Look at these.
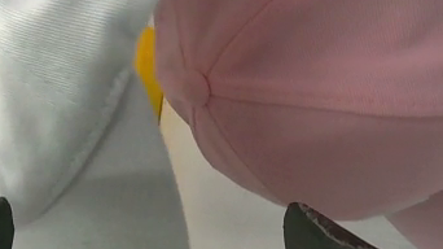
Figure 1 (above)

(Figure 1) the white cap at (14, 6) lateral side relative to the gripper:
left
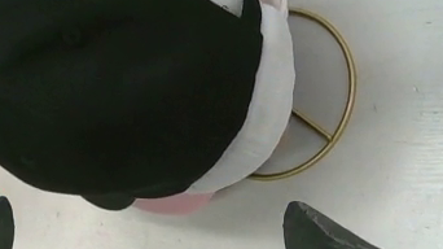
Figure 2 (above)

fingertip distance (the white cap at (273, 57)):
5.1 in
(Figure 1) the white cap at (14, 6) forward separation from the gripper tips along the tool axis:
1.4 in
